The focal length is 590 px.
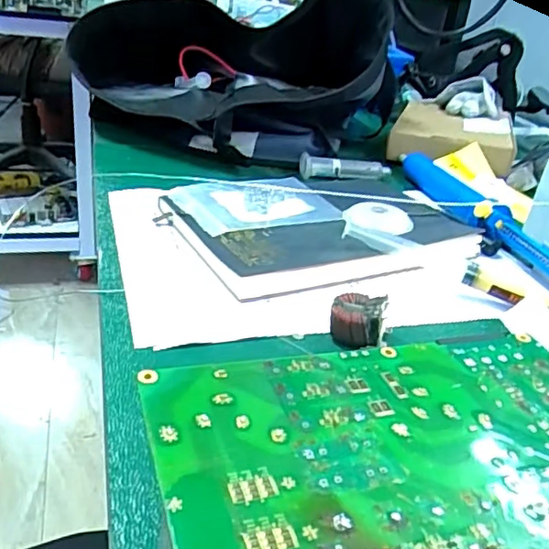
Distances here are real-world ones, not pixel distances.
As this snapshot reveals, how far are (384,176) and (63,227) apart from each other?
132.0 centimetres

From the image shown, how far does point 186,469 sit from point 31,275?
5.447ft

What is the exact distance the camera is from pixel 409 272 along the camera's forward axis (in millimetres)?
421

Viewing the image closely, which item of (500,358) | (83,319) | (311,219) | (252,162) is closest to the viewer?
(500,358)

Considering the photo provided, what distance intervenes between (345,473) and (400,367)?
71 millimetres

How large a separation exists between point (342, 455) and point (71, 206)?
5.408 ft

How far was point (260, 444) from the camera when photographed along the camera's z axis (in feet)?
0.676

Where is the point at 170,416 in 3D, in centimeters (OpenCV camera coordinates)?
(-3.7, 5.0, 21.0)

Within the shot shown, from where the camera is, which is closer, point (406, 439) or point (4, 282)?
point (406, 439)

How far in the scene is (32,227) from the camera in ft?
5.466

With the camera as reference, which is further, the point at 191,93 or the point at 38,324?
the point at 38,324

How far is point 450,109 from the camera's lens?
753mm

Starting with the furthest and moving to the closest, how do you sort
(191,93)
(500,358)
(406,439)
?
1. (191,93)
2. (500,358)
3. (406,439)

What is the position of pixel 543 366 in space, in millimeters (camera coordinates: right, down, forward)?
(126, 43, 275)

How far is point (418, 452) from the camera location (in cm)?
21.3

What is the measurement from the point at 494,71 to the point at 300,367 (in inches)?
28.17

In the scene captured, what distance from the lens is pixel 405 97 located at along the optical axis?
803 millimetres

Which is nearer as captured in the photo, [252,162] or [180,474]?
[180,474]

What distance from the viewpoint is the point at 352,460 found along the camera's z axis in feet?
0.675

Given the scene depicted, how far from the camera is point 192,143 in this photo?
599 millimetres

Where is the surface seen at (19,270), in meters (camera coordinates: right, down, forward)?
(-0.744, -0.011, 1.730)

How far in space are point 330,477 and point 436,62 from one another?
2.565 feet

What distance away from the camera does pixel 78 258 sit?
1.727 m
